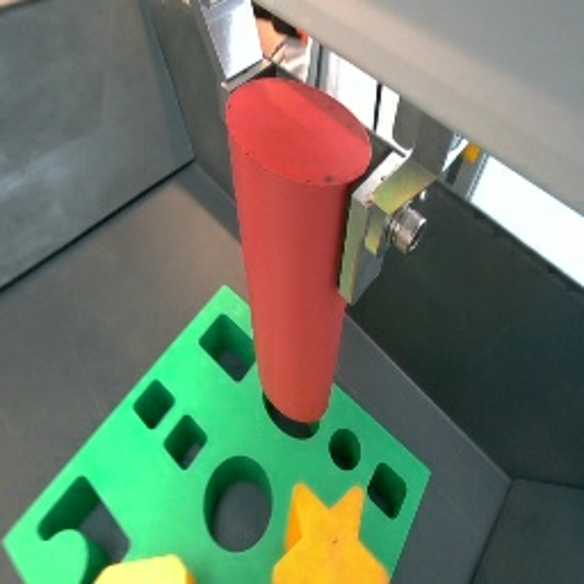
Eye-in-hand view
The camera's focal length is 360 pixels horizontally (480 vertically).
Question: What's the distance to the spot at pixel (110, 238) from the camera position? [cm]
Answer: 45.4

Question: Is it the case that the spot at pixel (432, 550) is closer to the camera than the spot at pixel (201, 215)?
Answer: Yes

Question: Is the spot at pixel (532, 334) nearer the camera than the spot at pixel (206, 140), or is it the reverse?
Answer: spot at pixel (532, 334)

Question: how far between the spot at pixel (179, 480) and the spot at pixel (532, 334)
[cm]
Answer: 29.9

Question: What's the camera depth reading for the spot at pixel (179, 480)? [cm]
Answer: 27.6

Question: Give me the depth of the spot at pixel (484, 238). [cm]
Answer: 29.5

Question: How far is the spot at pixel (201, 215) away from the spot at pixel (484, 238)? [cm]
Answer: 33.9

